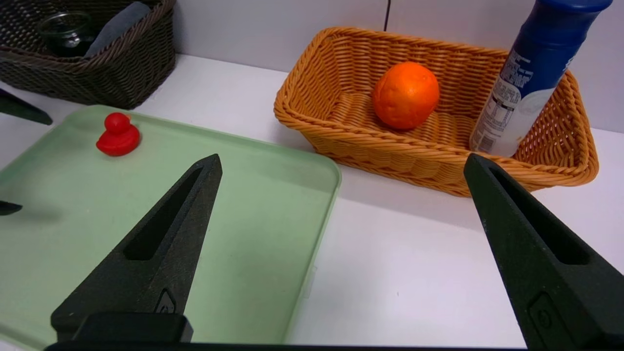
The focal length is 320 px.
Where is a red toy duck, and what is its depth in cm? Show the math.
Position in the image: (120, 139)
Edge pixels: (113, 155), (127, 115)
Size in the image = √((127 − 113)² + (155 − 115)²) = 42 px
True size ≈ 5.2 cm
Distance = focal length × true size / size in the image = 320 × 5.2 / 42 = 39.6 cm
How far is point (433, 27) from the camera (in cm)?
38.2
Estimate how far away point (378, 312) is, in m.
0.273
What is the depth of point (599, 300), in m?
0.061
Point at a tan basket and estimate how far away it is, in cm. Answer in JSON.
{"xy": [323, 105], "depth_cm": 40.6}
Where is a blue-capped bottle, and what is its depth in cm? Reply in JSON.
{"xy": [555, 27], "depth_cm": 23.8}
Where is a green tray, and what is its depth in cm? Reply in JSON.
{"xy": [85, 191], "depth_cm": 35.6}
